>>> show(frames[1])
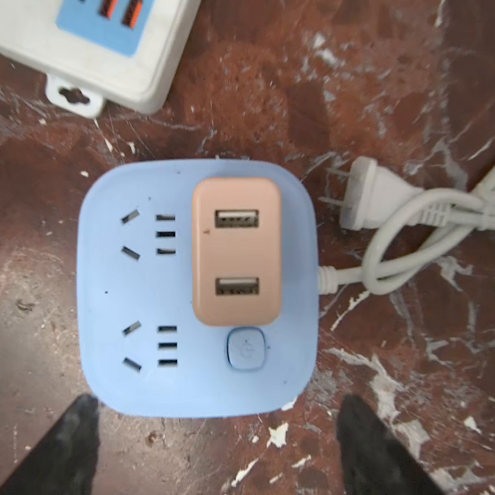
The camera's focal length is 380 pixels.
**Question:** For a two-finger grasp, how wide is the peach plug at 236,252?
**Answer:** approx. 25 mm

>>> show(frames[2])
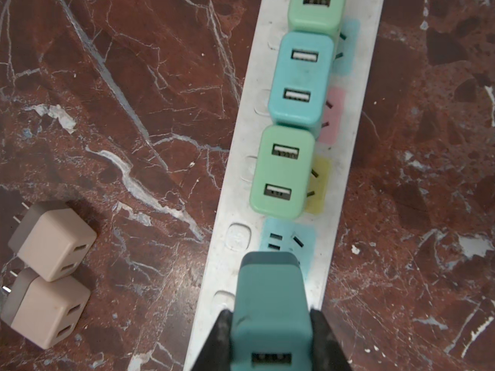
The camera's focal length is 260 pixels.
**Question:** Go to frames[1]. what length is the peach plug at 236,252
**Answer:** approx. 40 mm

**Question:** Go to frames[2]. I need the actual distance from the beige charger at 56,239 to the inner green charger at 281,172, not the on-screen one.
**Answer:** approx. 184 mm

